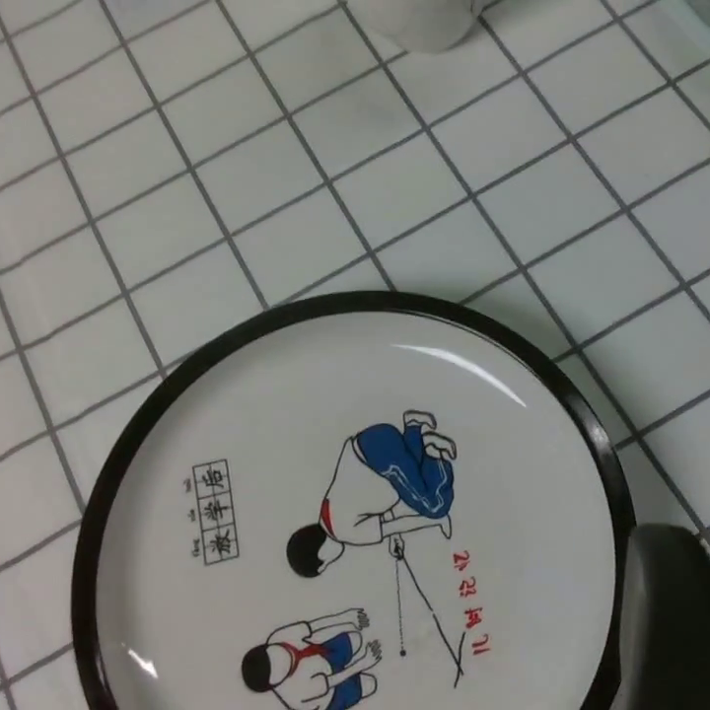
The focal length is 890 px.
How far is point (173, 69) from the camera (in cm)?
41.5
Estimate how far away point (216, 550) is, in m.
0.322
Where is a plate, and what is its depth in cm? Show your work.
Pixel: (361, 516)
Opposite edges: (90, 500), (629, 500)
Span in the image = 629 − 90 = 539 px
Real span ≈ 19.1 cm
Distance from the camera = focal length × real span ÷ span in the image = 890 × 19.1 ÷ 539 = 31.5 cm
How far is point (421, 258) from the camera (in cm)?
36.3
